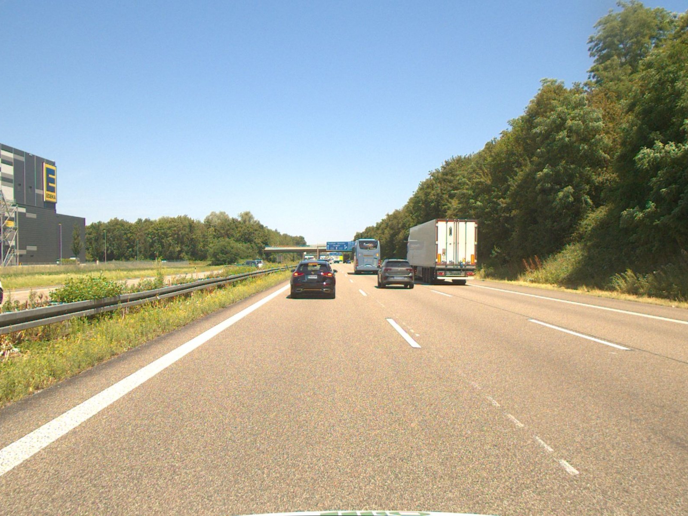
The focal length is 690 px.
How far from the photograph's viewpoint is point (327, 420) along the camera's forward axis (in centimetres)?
680

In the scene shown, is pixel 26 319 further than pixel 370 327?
No

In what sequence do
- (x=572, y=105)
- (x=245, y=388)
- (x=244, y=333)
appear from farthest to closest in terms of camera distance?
(x=572, y=105)
(x=244, y=333)
(x=245, y=388)

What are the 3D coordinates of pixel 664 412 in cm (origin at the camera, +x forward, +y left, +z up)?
(730, -335, -154)

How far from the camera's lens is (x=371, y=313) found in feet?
67.1

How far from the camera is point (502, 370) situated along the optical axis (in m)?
9.95

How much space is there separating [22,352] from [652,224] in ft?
105

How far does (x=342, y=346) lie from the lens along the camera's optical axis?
12.5 metres

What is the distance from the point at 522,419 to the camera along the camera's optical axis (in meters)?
6.85

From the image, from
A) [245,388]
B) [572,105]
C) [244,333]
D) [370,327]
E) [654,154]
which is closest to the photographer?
[245,388]

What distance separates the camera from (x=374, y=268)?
71.0 meters

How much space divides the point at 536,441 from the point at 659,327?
12244 mm

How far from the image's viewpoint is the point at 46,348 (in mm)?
11160

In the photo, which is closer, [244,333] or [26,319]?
[26,319]

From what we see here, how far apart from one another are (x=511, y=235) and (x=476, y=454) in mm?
63383

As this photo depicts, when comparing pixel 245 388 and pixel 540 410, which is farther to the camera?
pixel 245 388

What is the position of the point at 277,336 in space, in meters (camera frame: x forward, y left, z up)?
(14.10, 1.35, -1.51)

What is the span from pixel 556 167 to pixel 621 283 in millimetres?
19804

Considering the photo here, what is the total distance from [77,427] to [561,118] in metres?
48.4

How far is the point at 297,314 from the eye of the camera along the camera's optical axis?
19.6 meters

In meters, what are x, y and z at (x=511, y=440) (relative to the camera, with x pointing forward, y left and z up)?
(6.06, -1.46, -1.51)

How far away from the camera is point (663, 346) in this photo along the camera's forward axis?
12898 mm

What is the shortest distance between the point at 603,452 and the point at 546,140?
4962 cm
